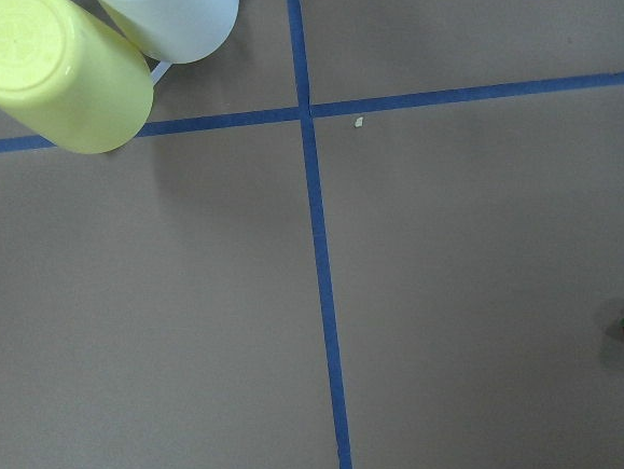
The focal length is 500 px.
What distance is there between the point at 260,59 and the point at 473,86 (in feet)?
0.527

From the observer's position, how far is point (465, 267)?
1.234ft

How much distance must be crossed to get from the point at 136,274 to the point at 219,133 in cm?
12.2

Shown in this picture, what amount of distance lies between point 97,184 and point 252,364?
17.6 cm

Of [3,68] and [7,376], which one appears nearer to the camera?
[3,68]

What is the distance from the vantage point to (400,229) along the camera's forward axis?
375mm

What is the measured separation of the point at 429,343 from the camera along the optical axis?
377mm

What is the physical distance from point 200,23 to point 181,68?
11.5 cm

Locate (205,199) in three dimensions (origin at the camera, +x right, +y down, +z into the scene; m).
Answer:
(-0.079, -0.026, 0.374)

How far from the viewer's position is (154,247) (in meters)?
0.374

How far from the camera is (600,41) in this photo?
37.5cm

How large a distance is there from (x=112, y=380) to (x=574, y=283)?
354 millimetres

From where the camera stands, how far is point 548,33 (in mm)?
374

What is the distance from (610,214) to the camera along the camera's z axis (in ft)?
1.235

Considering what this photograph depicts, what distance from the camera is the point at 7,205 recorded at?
1.220 ft

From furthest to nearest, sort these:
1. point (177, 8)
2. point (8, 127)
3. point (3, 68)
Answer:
point (8, 127)
point (177, 8)
point (3, 68)

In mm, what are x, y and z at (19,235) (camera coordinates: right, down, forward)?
(-216, 1, 372)

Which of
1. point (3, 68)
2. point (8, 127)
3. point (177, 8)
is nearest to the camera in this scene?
point (3, 68)

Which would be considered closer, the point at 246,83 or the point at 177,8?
the point at 177,8

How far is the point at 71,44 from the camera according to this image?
0.709 feet

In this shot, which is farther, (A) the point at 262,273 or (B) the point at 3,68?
(A) the point at 262,273

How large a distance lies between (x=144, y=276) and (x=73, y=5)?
20.1cm

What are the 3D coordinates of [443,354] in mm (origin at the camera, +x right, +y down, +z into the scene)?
(99, 90, 377)
